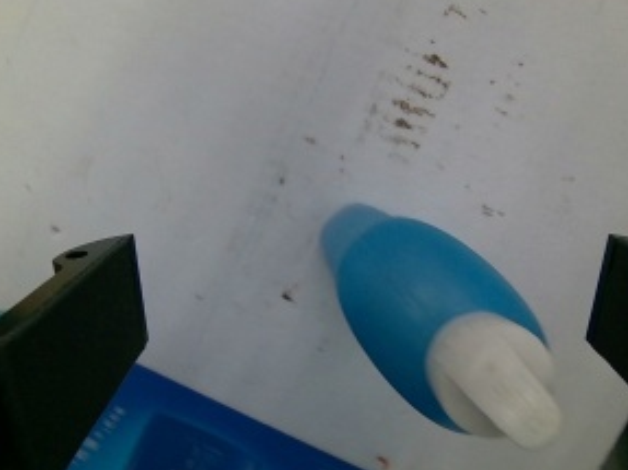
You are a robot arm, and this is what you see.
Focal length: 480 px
The bottle at column 408, row 298 appears at a camera distance of 5.8 inches.
The spot at pixel column 324, row 228 is at a depth of 12.2 inches.
The picture puts the spot at pixel column 154, row 466 at a depth of 8.9 inches.
